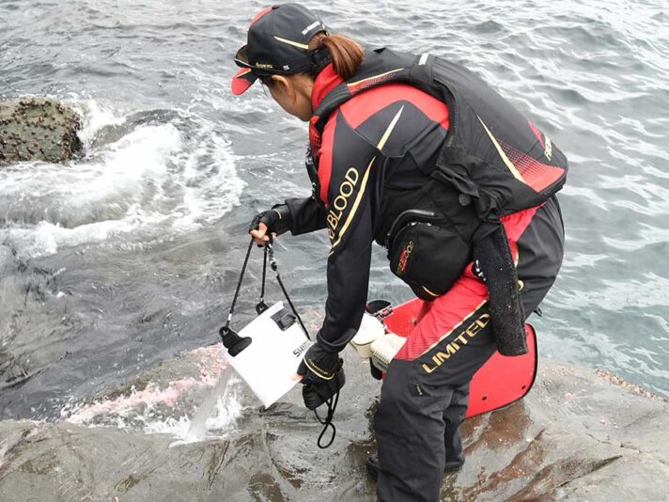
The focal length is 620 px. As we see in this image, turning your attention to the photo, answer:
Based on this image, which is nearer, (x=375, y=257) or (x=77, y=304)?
(x=77, y=304)

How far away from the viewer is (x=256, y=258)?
6.03 metres

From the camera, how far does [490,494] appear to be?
320 centimetres

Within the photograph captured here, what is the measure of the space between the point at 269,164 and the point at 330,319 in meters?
5.15

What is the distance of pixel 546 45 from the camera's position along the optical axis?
434 inches

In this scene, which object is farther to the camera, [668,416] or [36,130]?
[36,130]

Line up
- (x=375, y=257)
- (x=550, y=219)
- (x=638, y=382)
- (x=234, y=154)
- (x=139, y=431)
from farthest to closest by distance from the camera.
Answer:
(x=234, y=154) → (x=375, y=257) → (x=638, y=382) → (x=139, y=431) → (x=550, y=219)

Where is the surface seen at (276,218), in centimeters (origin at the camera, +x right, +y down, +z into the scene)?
(-31, -18, 339)

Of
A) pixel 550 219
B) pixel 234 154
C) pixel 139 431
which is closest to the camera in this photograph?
pixel 550 219

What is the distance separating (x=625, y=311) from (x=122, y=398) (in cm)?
432

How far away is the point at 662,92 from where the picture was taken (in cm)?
945

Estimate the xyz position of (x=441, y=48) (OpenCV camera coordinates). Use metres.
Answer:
(1.85, -3.51, 10.82)

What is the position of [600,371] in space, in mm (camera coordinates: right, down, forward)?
(2044, 926, 4781)

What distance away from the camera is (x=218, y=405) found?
12.6 feet

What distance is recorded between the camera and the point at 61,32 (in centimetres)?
1166

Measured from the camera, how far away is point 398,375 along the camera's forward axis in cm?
278

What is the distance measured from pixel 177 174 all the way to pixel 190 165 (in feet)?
0.82

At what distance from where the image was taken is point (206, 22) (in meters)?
12.4

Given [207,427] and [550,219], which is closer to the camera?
[550,219]

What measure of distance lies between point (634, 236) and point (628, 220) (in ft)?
0.88

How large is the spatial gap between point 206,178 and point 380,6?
7487 millimetres

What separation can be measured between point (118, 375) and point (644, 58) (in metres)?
9.99

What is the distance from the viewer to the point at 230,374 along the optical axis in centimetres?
394
